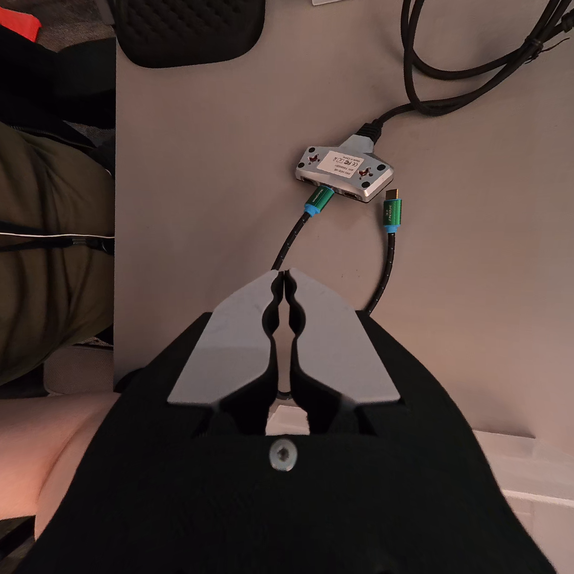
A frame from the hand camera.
depth of the surface at 49,8: 116.8 cm.
3D distance between the surface at 540,186 and the surface at 49,8: 209.8 cm.
the surface at 256,91/the surface at 508,268 farther from lens: The surface at 256,91.
